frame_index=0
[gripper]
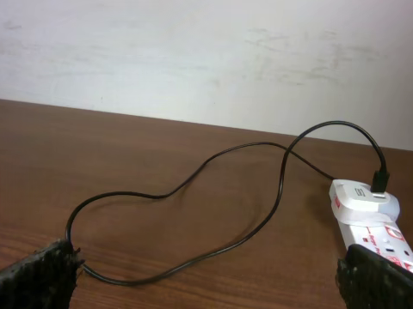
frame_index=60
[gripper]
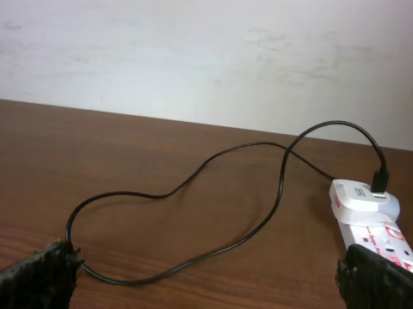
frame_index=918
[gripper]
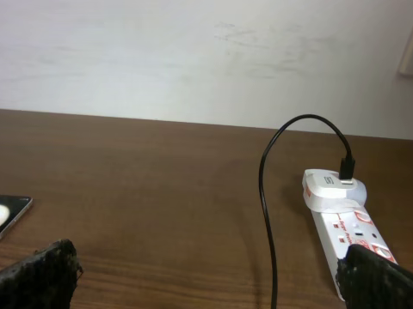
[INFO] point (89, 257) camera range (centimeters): 30.6
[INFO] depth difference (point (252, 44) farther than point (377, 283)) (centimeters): 48.2
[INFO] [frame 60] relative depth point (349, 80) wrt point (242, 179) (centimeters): 9.9
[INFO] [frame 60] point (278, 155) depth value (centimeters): 54.0
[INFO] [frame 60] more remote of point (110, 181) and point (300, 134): point (300, 134)
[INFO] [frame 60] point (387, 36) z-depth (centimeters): 50.8
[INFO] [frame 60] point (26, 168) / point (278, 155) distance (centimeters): 43.8
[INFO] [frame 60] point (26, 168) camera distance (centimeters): 45.0
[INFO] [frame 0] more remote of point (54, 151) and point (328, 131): point (328, 131)
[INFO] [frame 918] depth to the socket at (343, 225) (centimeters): 32.4
